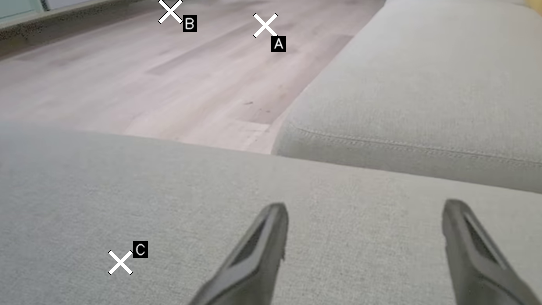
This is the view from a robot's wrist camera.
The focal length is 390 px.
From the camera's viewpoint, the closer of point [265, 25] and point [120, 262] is point [120, 262].
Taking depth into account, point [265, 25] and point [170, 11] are 0.78 meters apart.
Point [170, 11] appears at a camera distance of 2.93 meters.
